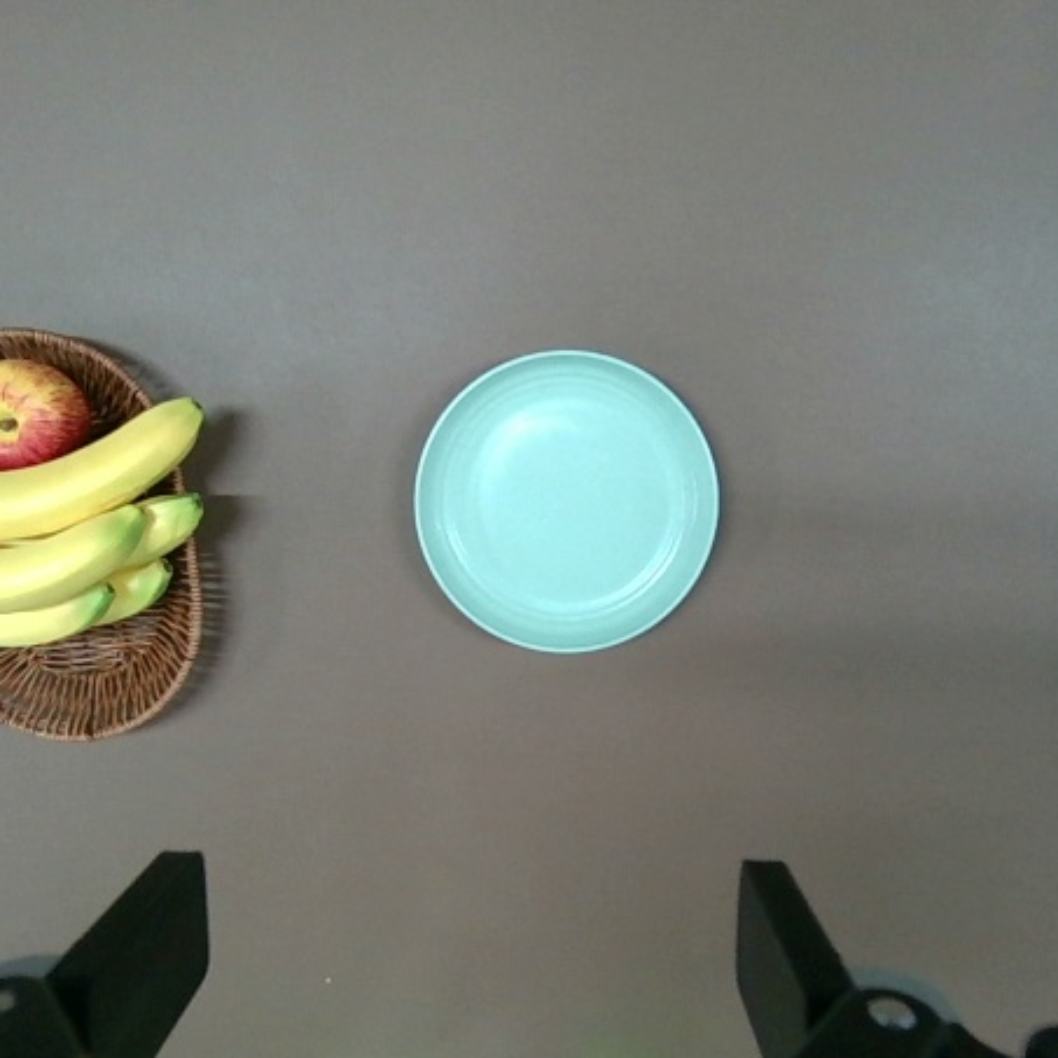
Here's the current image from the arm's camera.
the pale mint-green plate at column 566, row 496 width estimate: 19.7 centimeters
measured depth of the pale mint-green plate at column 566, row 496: 60.6 centimeters
